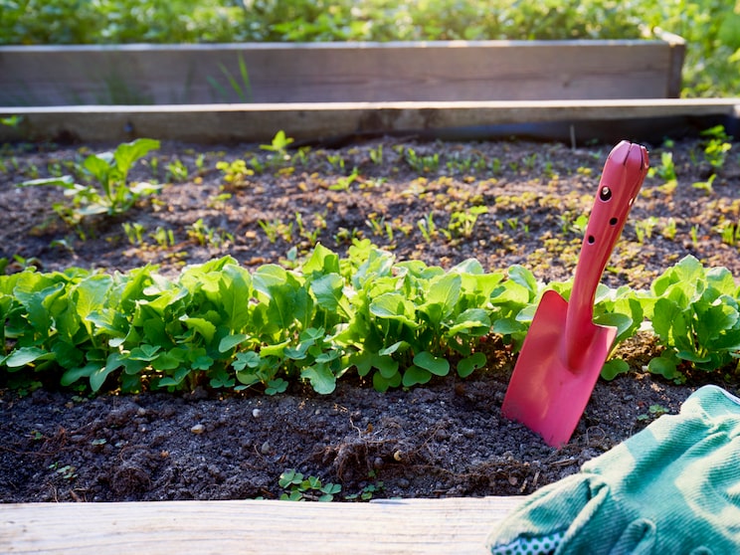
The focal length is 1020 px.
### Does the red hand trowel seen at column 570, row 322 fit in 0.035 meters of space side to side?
no

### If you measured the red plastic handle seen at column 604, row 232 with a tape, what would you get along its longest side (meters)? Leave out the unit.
0.164

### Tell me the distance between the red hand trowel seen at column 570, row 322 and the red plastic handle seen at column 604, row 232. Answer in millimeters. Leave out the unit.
101

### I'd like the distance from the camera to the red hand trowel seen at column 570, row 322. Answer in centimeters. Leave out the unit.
87.4

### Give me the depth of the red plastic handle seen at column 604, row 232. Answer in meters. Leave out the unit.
0.809

